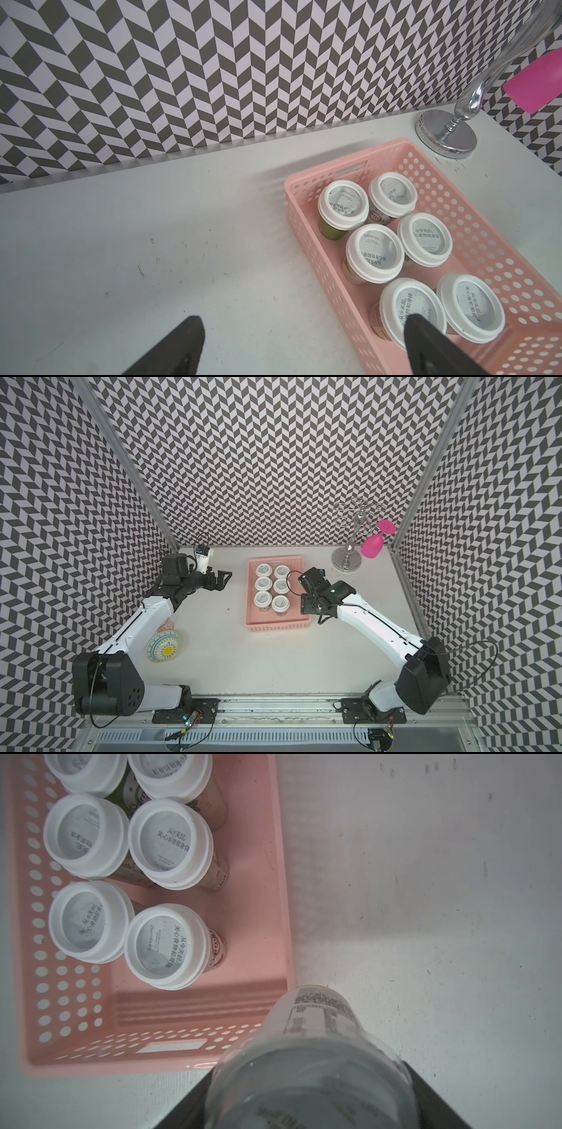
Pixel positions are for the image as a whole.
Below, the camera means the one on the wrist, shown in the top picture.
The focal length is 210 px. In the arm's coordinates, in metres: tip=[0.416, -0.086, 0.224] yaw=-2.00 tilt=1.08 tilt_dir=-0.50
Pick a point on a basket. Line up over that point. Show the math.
Basket: pixel (350, 159)
Where the gripper would land: (271, 342)
Error right in the image ~ 0.110 m
Error up in the image ~ 0.225 m
Image right, in the arm's axes = (cos(yaw), sin(yaw)) = (cos(-2.00), sin(-2.00)) = (-0.416, -0.909)
Image up, in the arm's axes = (-sin(yaw), cos(yaw)) = (0.909, -0.416)
Move = error right * image right + error up * image up = 0.110 * (-0.416, -0.909) + 0.225 * (0.909, -0.416) = (0.159, -0.194) m
Target = tip + move = (0.416, -0.086) + (0.159, -0.194) = (0.575, -0.280) m
Length of the move = sqrt(0.159**2 + (-0.194)**2) = 0.251 m
Lined up before the move (within 0.02 m)? 0.251 >= 0.02, so no
